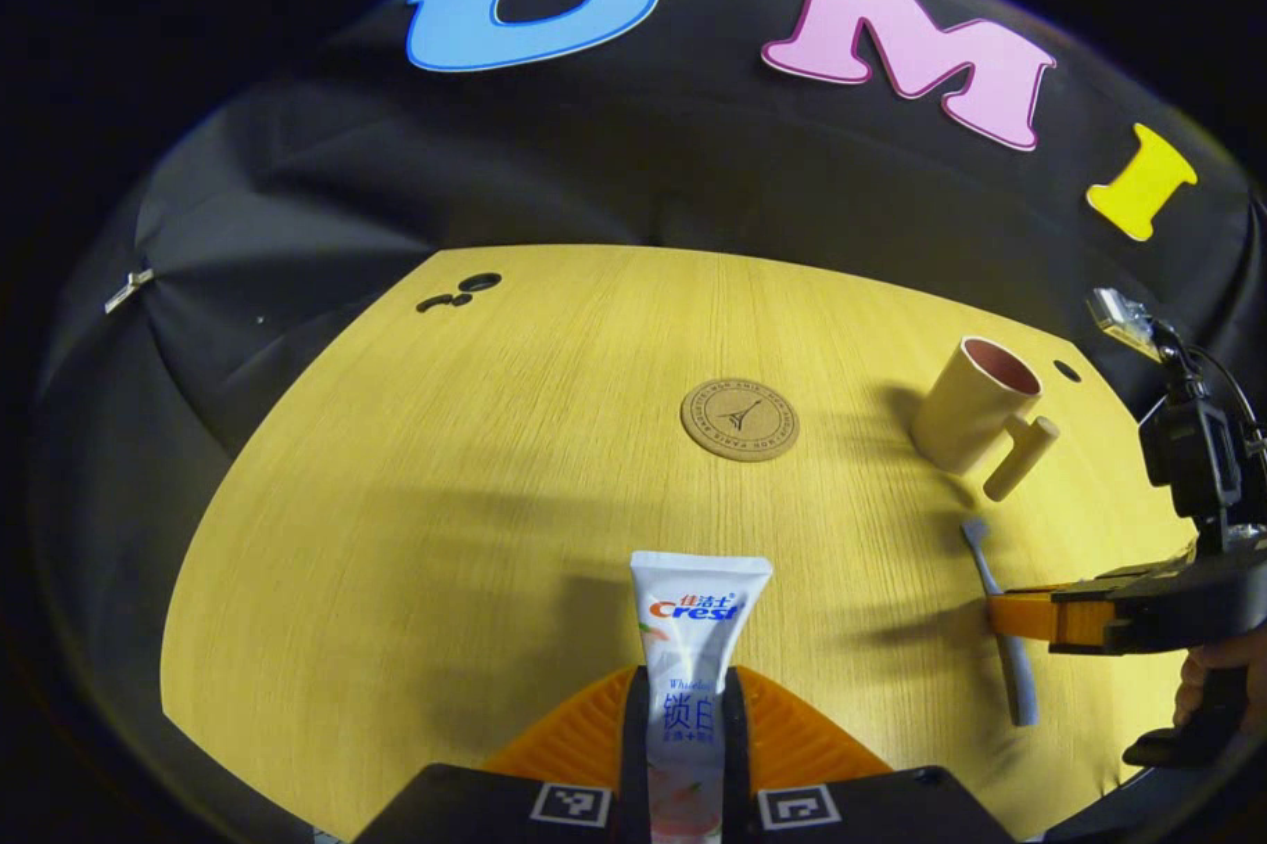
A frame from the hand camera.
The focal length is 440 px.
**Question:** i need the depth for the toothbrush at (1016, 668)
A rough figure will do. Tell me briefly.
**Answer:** Roughly 214 mm from the viewpoint.

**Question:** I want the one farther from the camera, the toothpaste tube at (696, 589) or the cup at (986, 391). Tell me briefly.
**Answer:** The cup is further away.

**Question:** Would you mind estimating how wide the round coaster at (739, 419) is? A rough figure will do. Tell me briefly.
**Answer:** I'd estimate 90 mm.

